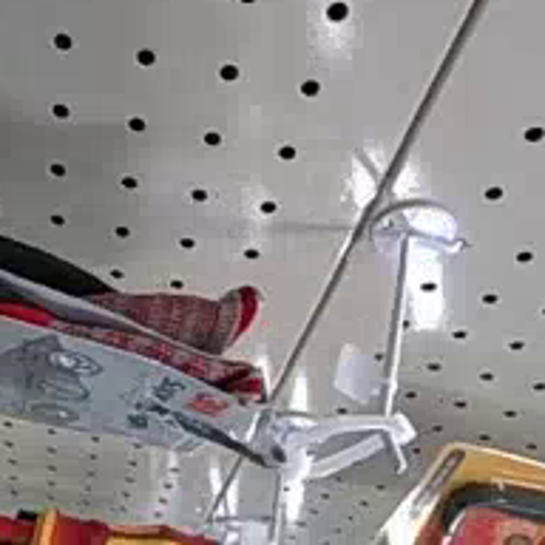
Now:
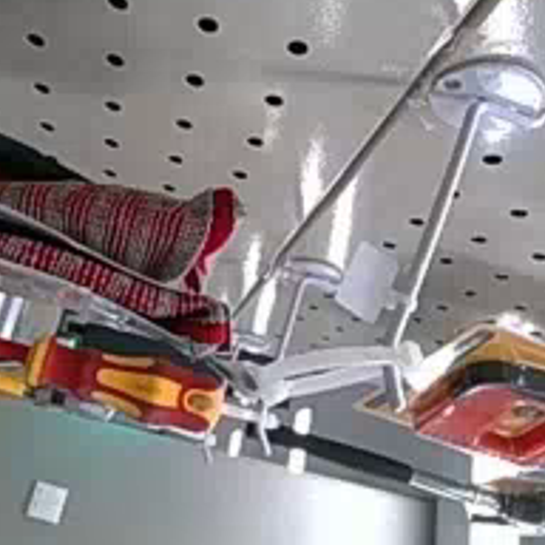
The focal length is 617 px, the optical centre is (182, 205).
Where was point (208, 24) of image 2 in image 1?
[199, 194]
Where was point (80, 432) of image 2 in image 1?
out of view
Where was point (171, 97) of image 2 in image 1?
[167, 260]
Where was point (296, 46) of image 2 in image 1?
[267, 206]
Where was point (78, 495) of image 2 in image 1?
out of view
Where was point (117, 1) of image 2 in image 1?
[129, 182]
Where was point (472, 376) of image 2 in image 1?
[456, 502]
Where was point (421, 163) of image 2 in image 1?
[374, 297]
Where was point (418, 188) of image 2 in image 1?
[375, 322]
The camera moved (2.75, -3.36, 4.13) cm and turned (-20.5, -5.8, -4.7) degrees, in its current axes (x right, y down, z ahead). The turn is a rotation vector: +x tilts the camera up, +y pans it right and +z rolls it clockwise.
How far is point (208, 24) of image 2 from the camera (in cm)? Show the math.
Same point in image 1: (199, 194)
Lens distortion: small
With the camera's turn undone = (199, 194) rotated by (20.5, 5.8, 4.7) degrees = (277, -35)
Parallax in x = 277 - 208 = 69 px
Pixels from centre = 277 - 182 = 95 px
Depth = (focal length · move right - pixels from centre · move ahead) / parallax = (617 · 2.75 - 95 · 4.13) / 69 = (1696.75 - 392.35) / 69 = 1304.4 / 69 = 18.9 cm
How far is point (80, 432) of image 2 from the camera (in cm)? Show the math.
Same point in image 1: out of view, so can't triangulate
Depth by eye ≈ 276.9 cm
